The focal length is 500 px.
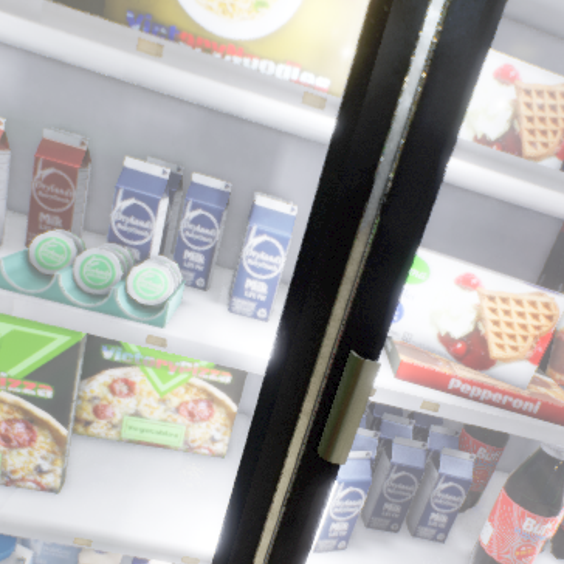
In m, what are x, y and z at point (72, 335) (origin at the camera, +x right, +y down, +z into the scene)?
(-0.39, 0.11, 0.95)

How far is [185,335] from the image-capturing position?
0.87m

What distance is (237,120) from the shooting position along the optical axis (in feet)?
4.53

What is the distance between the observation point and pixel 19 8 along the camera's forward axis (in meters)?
0.74

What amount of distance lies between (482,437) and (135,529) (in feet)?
2.94

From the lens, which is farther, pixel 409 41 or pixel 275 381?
pixel 275 381

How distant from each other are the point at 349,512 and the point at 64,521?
586mm

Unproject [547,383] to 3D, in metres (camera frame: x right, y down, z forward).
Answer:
(0.59, 0.23, 1.05)

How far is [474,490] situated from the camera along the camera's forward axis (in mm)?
1289

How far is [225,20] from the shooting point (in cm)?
85

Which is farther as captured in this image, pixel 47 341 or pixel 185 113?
pixel 185 113

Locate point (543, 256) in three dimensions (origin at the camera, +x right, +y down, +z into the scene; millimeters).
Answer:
(783, -69, 1466)

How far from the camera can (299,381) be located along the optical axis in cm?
83

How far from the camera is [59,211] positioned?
43.9 inches

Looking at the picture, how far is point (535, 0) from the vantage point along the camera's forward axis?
1.19 m

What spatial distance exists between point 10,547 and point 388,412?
0.97m

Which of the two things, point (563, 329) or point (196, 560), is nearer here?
point (196, 560)

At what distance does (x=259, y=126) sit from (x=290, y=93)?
24.9 inches

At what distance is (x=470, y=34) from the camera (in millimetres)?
717

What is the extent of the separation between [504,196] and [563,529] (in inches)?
35.0

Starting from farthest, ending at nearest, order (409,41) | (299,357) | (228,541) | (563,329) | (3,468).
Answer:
(563,329)
(3,468)
(228,541)
(299,357)
(409,41)

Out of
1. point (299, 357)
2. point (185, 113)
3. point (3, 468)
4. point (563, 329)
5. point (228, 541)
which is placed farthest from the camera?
point (185, 113)

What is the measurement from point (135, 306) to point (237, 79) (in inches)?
16.4
